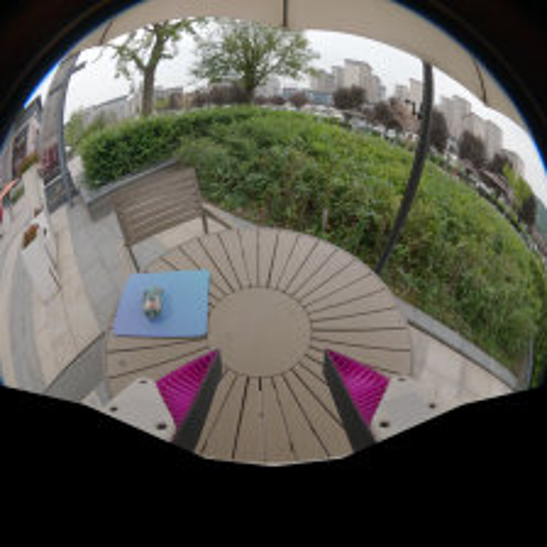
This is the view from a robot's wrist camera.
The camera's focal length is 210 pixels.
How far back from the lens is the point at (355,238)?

1.7 meters

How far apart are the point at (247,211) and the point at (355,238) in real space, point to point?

1.2 meters

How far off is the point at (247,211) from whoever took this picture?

2.3 meters

